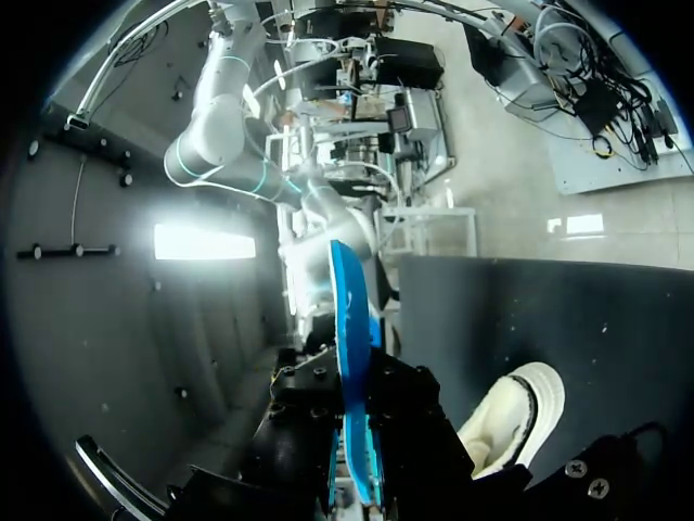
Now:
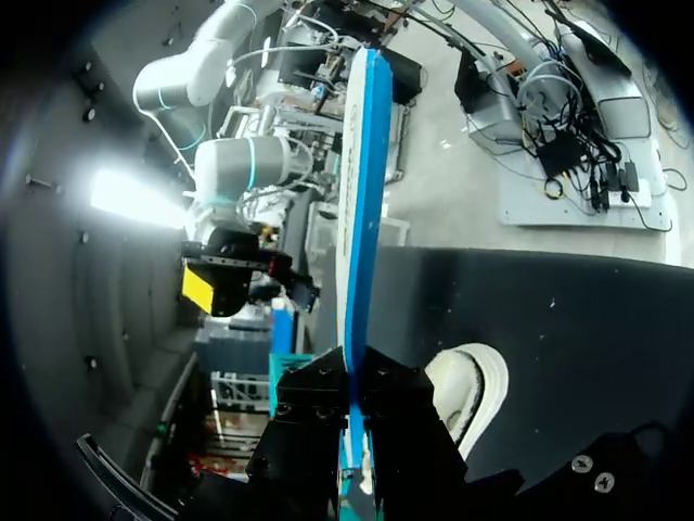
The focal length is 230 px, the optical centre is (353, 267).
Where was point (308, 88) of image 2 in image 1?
[335, 98]
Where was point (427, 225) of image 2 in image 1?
[492, 207]
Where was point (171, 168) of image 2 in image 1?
[229, 202]
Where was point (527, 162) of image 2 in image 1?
[569, 123]
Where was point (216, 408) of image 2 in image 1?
hidden
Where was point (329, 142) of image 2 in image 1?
[375, 143]
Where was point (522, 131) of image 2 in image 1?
[553, 92]
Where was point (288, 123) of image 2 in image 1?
[330, 136]
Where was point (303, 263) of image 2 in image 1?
[378, 268]
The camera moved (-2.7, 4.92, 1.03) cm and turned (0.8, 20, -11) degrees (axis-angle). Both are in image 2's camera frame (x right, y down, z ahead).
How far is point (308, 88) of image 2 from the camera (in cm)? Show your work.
Match in image 1: (335, 98)
Lens distortion: too large to triangulate
Estimated depth ≈ 169.0 cm
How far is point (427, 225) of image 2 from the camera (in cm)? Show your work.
Match in image 1: (492, 207)
Lens distortion: too large to triangulate
Estimated depth ≈ 136.3 cm
